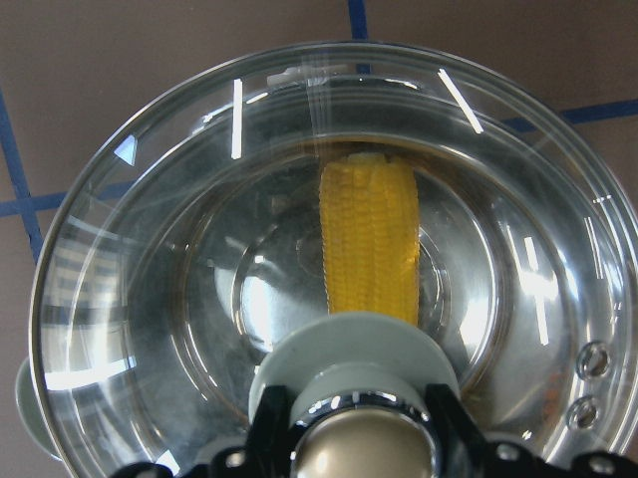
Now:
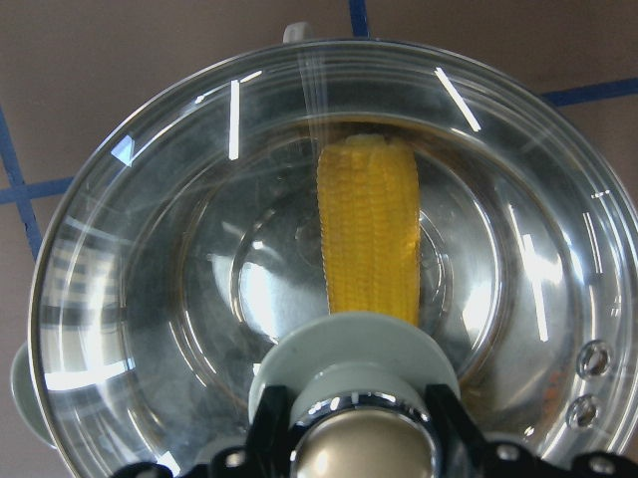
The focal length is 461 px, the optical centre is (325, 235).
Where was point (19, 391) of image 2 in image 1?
[23, 399]
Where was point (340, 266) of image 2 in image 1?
[341, 280]
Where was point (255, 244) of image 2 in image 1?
[257, 258]
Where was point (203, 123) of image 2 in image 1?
[212, 142]
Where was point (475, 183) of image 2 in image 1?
[472, 201]
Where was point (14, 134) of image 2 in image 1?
[21, 147]
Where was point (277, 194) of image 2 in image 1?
[280, 210]
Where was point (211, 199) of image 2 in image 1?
[216, 212]
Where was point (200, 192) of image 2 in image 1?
[206, 207]
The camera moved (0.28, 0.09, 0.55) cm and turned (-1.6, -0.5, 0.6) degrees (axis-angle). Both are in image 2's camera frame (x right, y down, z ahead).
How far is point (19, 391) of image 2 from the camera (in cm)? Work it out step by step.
Same point in image 1: (23, 399)
Lens distortion: small
With the camera's turn undone = (23, 399) rotated by (1.6, 0.5, -0.6) degrees = (33, 387)
Parallax in x = 33 - 19 = 14 px
Pixels from centre = 33 - 325 = -292 px
Depth = (focal length * move right - pixels from centre * move ahead) / parallax = (461 * 0.28 - (-292) * 0.55) / 14 = (129.08 - (-160.6)) / 14 = 289.68 / 14 = 20.7 cm
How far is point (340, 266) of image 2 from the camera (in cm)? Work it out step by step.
Same point in image 1: (341, 280)
Lens distortion: small
With the camera's turn undone = (341, 280) rotated by (1.6, 0.5, -0.6) degrees = (345, 267)
Parallax in x = 345 - 340 = 5 px, too small to triangulate
Depth by eye ≈ 22.8 cm
